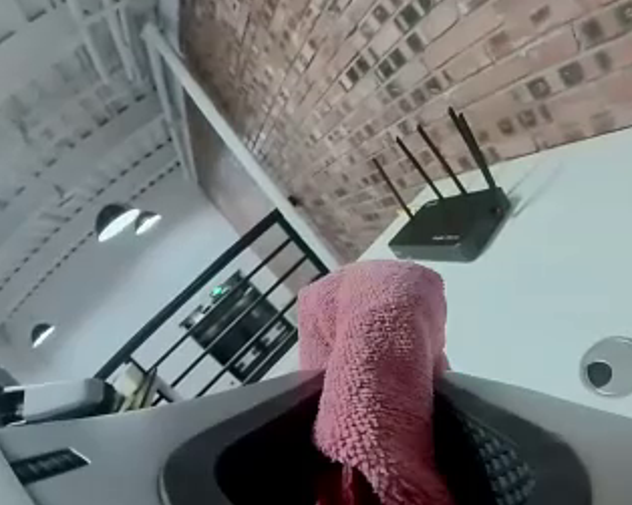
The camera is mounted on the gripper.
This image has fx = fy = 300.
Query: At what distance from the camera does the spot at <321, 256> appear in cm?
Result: Looks like 216.8 centimetres.
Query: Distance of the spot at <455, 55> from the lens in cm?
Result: That's 57.5 centimetres.
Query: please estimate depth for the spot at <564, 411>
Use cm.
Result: About 5.8 centimetres.
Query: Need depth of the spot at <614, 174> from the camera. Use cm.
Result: The camera is 33.6 centimetres from the spot at <614, 174>.
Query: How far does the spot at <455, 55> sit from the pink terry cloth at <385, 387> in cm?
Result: About 77.0 centimetres.
